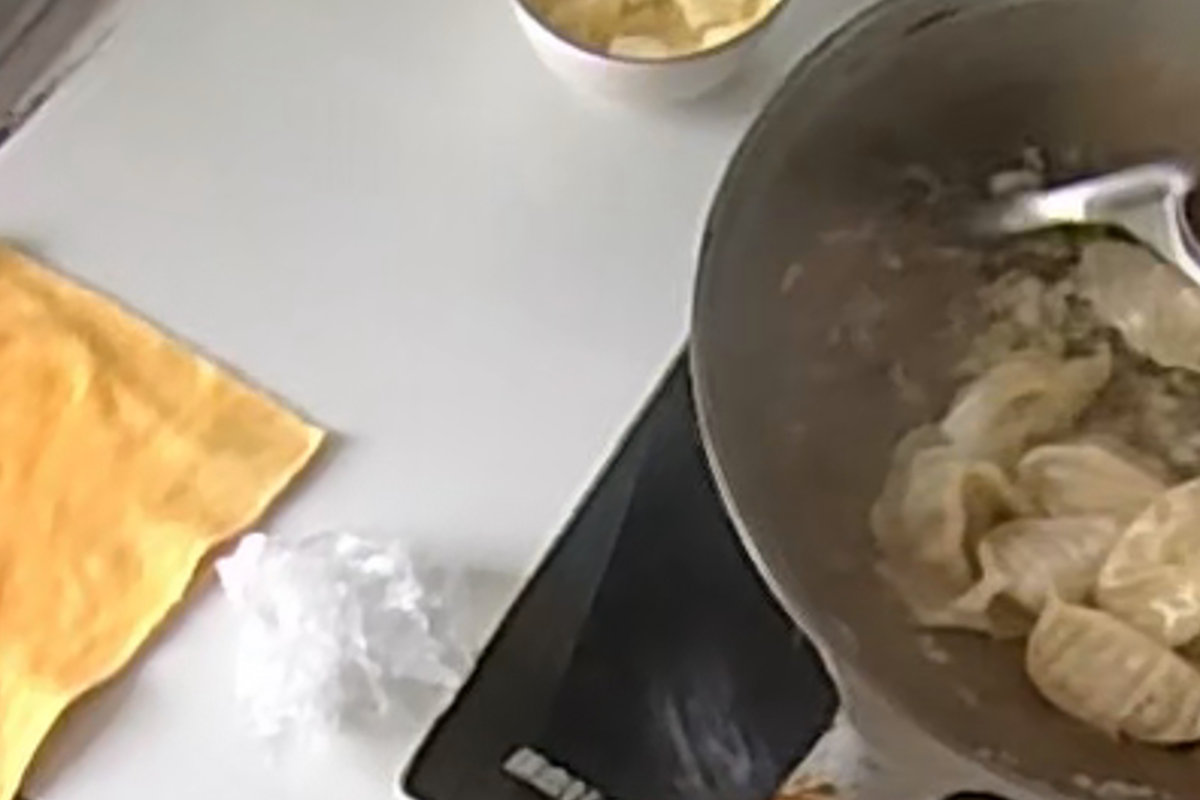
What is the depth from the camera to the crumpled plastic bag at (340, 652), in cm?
68.1
